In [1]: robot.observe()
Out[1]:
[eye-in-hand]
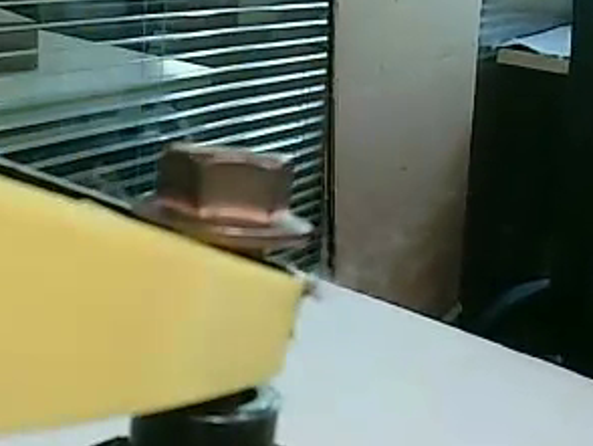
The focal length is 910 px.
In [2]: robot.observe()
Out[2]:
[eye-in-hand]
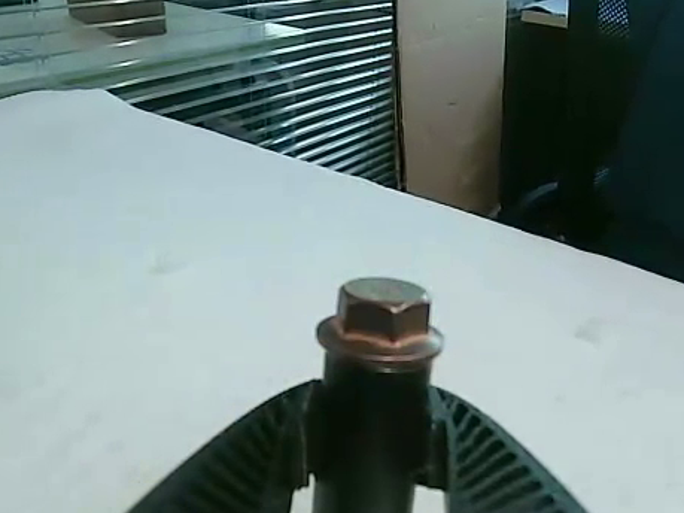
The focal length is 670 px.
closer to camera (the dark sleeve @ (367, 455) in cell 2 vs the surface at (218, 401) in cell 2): The dark sleeve @ (367, 455) in cell 2.
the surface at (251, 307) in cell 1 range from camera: 4.4 in.
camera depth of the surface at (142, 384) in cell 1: 3.7 in.
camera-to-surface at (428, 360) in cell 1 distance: 18.8 in.
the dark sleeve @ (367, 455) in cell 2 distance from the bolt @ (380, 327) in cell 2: 0.9 in.
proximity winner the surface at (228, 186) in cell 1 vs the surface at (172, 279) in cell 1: The surface at (172, 279) in cell 1.
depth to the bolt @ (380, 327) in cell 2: 4.6 in.
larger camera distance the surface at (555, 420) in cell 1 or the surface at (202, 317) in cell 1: The surface at (555, 420) in cell 1.
